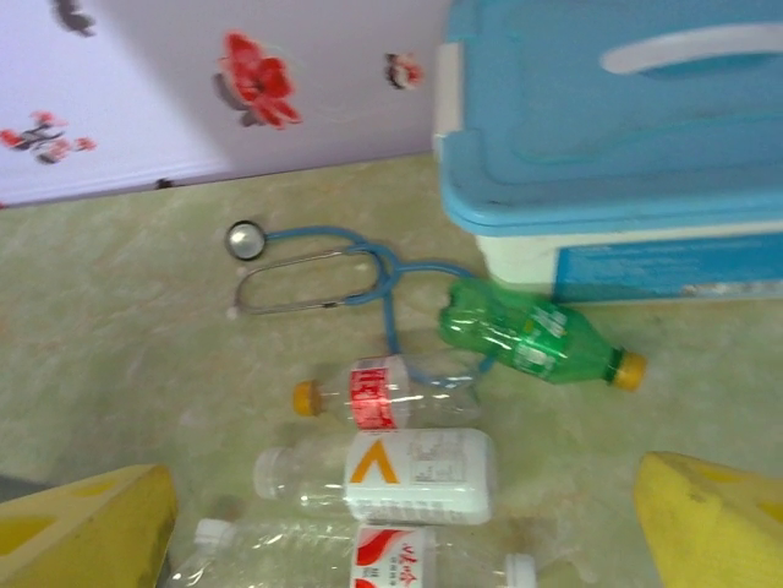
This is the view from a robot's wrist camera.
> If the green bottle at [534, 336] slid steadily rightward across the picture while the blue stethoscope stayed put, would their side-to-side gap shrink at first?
No.
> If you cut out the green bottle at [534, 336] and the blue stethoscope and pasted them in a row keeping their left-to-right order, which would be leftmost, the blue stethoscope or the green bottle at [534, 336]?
The blue stethoscope.
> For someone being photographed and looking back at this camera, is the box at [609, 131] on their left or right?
Left.
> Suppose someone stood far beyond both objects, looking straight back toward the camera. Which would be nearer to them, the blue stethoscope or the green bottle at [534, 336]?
The blue stethoscope.
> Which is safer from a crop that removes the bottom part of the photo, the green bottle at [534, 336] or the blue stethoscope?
The blue stethoscope.
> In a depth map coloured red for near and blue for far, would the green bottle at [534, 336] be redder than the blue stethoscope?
Yes.
